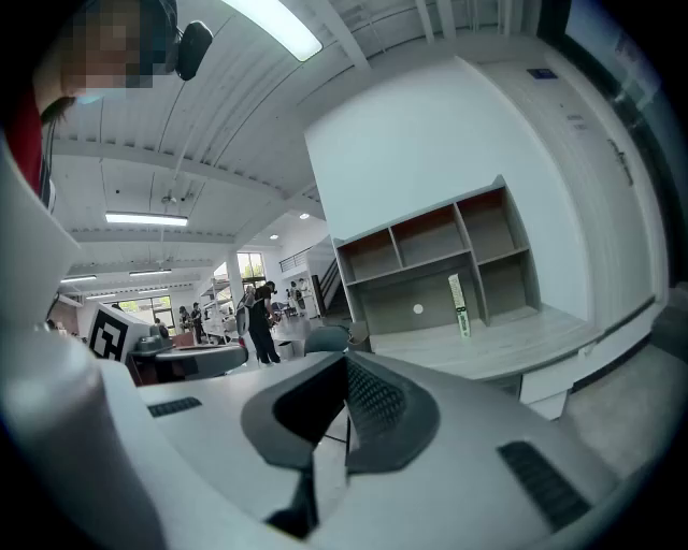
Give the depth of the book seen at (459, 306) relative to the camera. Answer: 0.539 m.
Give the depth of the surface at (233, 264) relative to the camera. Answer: 3.569 m.
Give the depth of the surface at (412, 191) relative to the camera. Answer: 0.754 m.
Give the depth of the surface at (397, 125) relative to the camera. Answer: 0.745 m.
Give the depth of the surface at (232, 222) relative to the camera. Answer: 2.864 m.
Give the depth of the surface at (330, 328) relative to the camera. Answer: 1.103 m.
